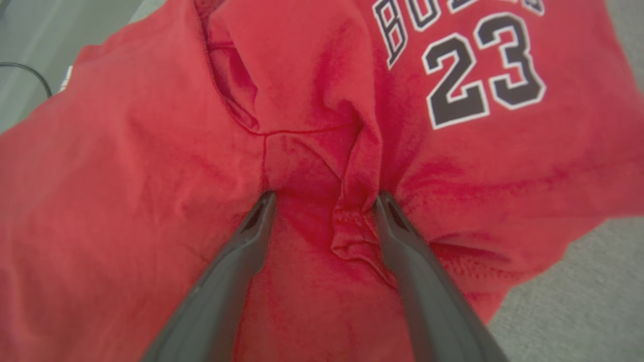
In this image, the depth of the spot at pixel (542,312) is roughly 10.1 centimeters.
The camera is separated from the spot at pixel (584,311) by 10.2 centimeters.
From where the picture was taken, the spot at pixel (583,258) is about 10.3 centimeters away.
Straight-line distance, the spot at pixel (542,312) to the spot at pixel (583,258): 3.1 centimeters.
